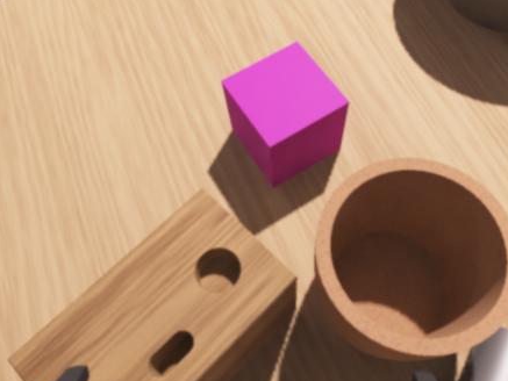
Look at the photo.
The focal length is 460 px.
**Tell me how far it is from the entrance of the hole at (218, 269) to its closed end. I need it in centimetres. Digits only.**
1.0

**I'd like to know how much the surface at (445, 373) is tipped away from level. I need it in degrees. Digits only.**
0

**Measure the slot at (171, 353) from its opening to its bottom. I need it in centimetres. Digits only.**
1.2

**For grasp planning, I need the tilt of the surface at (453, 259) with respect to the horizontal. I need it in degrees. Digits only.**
83

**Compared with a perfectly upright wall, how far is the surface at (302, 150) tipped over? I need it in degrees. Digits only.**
0

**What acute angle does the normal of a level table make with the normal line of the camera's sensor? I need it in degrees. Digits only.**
25

